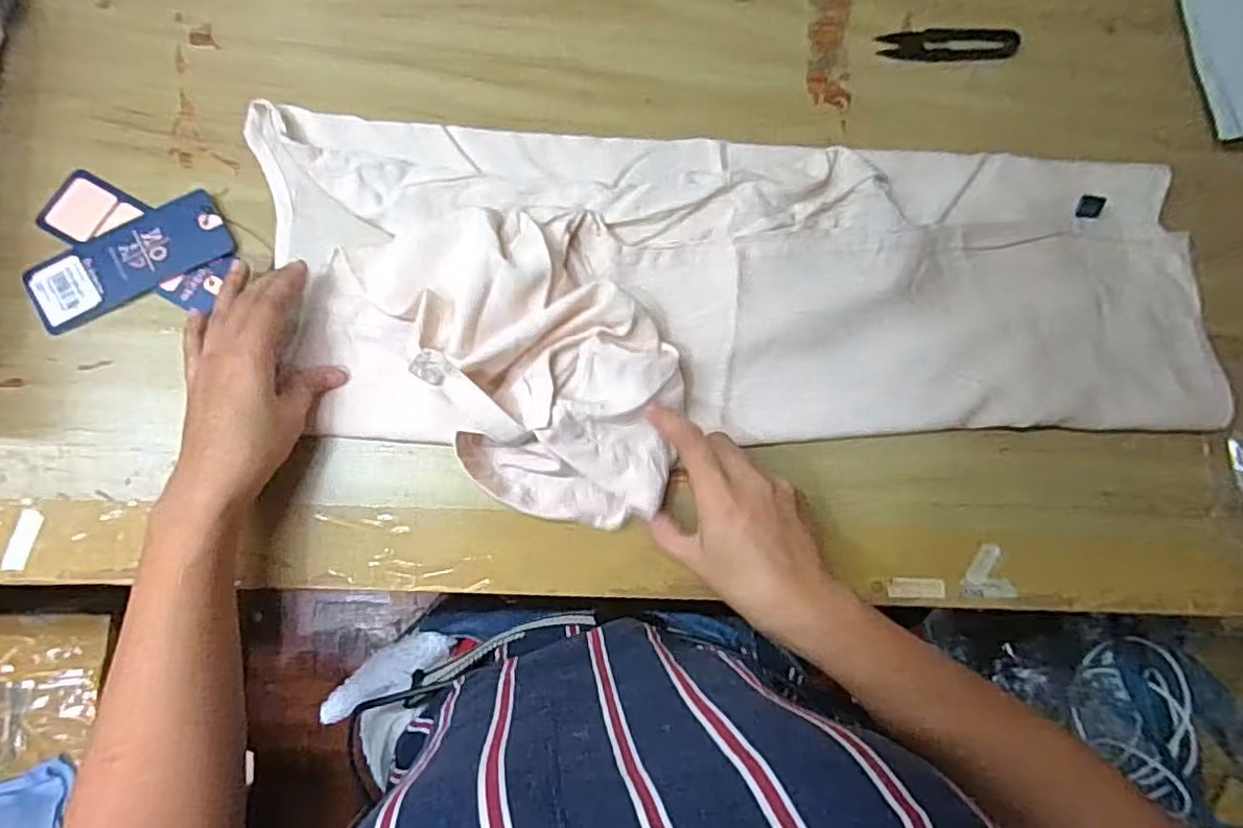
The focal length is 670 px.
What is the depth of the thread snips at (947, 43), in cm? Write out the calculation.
Edges: (876, 43), (1021, 43)
Real size ~ 10.2 cm
Apparent size = 1021 - 876 = 145 px
Distance from the camera = focal length * real size / apparent size = 670 * 10.2 / 145 = 47.1 cm
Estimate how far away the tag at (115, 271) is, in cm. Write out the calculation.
Edges: (32, 306), (222, 218)
Real size ~ 12.6 cm
Apparent size = sqrt((222 - 32)**2 + (306 - 218)**2) = 209 px
Distance from the camera = focal length * real size / apparent size = 670 * 12.6 / 209 = 40.4 cm
